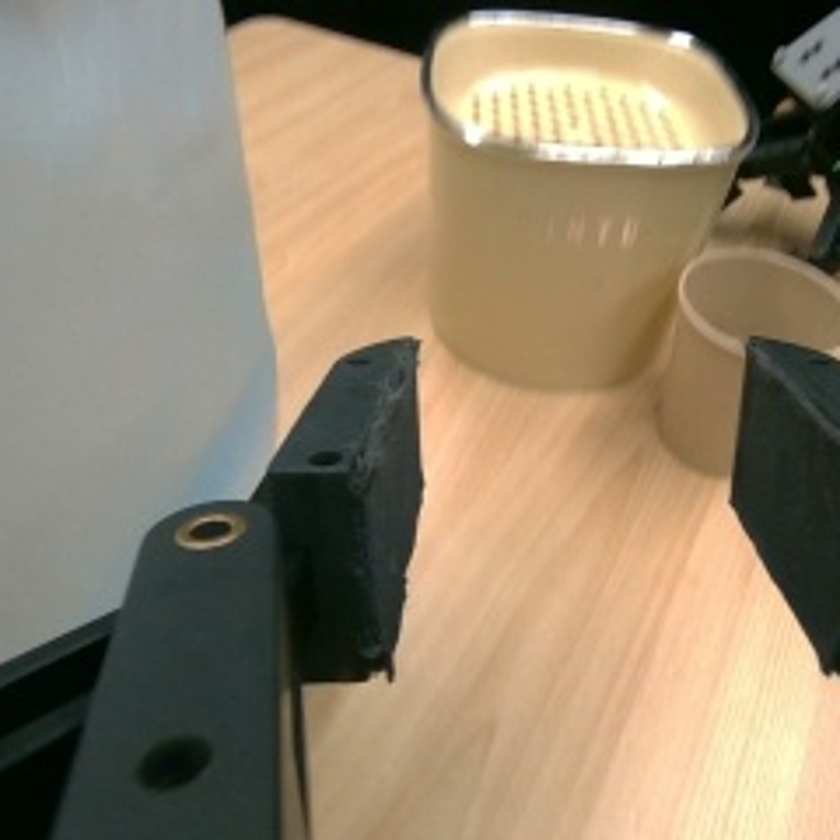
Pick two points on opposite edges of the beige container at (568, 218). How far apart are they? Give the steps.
Real span: about 12.3 cm
Edge pixels: (435, 199), (722, 199)
Span in pixels = 722 - 435 = 287 px
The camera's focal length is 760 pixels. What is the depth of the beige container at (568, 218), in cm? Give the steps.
Distance = focal length * real span / span in pixels = 760 * 12.3 / 287 = 32.6 cm
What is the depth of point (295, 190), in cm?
48.8
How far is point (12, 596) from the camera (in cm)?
12.1
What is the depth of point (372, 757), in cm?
25.3
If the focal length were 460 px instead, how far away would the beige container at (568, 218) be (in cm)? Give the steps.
Distance = focal length * real span / span in pixels = 460 * 12.3 / 287 = 19.7 cm
